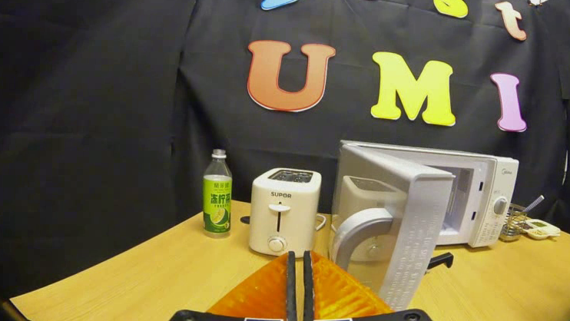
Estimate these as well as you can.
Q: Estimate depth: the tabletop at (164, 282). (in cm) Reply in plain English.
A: From the viewpoint of this photo, the tabletop at (164, 282) is 28.8 centimeters away.
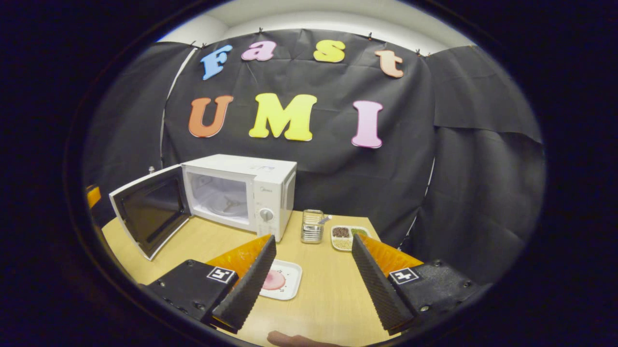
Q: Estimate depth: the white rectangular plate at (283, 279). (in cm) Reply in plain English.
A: From the viewpoint of this photo, the white rectangular plate at (283, 279) is 32.0 centimeters away.
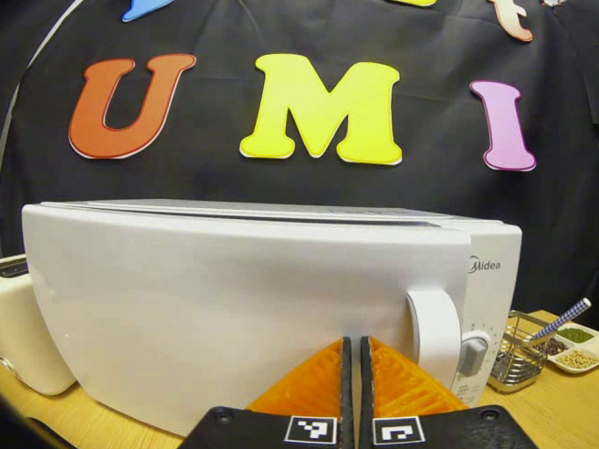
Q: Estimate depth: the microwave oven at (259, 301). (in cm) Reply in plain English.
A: From the viewpoint of this photo, the microwave oven at (259, 301) is 13.6 centimeters away.
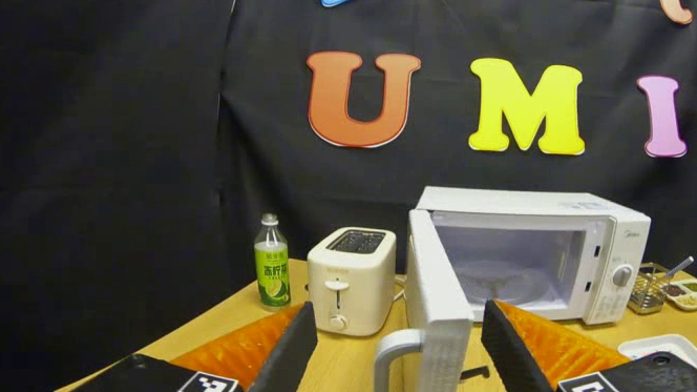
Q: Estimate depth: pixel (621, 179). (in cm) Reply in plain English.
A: From the viewpoint of this photo, pixel (621, 179) is 68.4 centimeters away.
